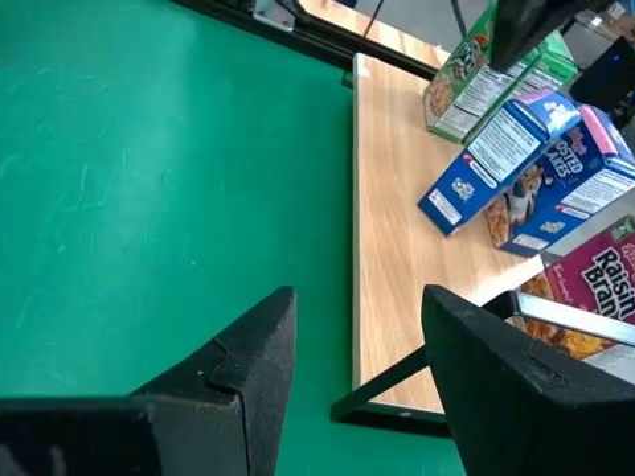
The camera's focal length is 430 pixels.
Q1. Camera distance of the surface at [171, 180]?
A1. about 0.355 meters

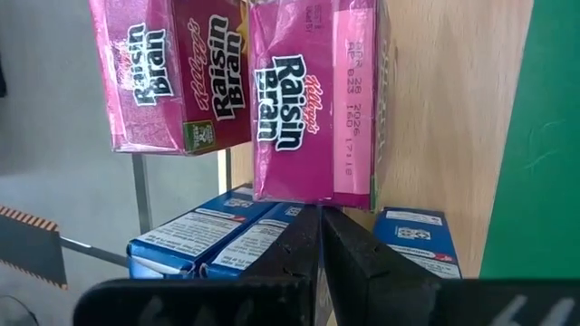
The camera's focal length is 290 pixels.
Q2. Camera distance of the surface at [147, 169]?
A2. about 1.476 meters

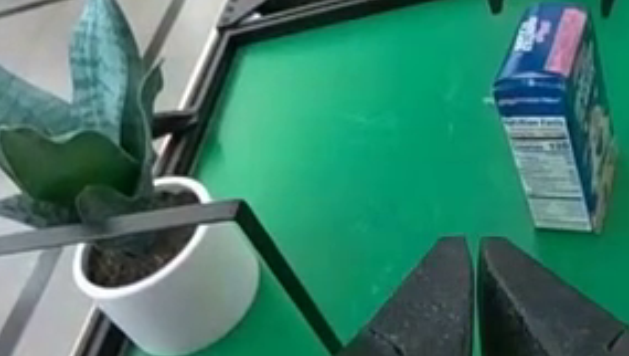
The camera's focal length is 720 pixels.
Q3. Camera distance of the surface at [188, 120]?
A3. about 0.647 meters

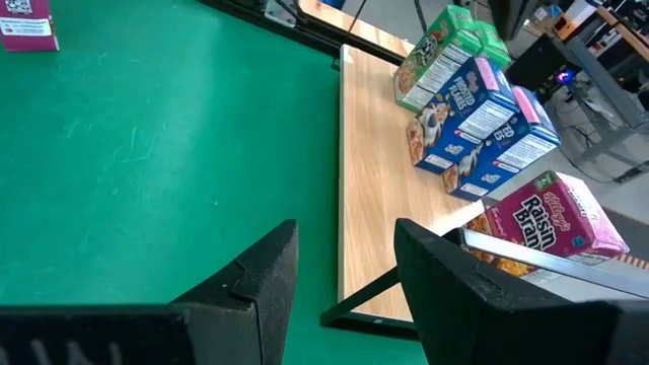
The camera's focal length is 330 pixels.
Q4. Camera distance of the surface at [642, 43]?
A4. about 2.327 meters

